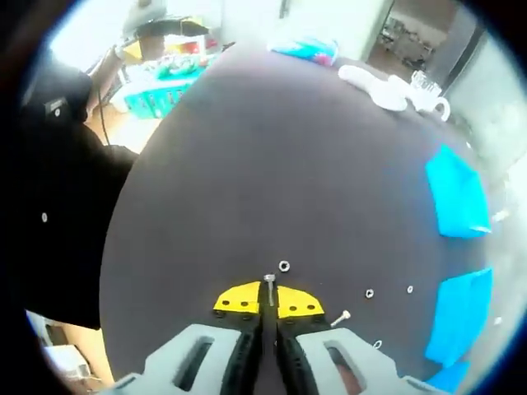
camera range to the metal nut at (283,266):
126 mm
